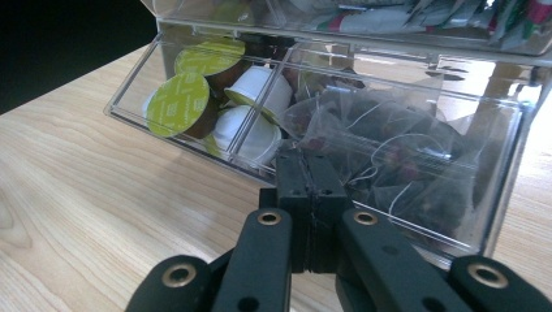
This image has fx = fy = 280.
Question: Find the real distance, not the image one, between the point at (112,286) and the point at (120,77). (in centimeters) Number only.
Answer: 38.3

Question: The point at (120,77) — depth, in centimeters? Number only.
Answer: 47.5

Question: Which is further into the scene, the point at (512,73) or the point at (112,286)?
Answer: point at (112,286)

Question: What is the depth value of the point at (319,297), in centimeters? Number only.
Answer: 18.0

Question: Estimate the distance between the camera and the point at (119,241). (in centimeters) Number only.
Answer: 22.9

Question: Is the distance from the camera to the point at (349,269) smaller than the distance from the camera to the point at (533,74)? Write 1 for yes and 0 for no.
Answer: 1

